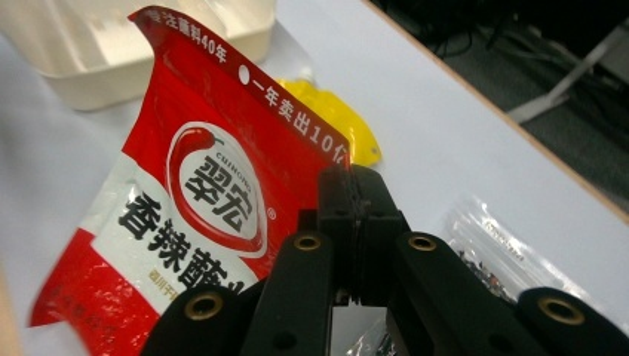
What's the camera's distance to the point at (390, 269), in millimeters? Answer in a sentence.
Its depth is about 76 mm.
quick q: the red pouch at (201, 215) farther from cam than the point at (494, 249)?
no
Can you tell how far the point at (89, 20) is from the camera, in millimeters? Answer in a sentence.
It's 356 mm away.
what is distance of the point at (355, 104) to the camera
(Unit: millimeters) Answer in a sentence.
I'd say 370 mm.
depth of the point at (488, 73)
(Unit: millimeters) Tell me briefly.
Depth: 1565 mm.
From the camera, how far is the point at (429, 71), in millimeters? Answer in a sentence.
The camera is 426 mm from the point at (429, 71).
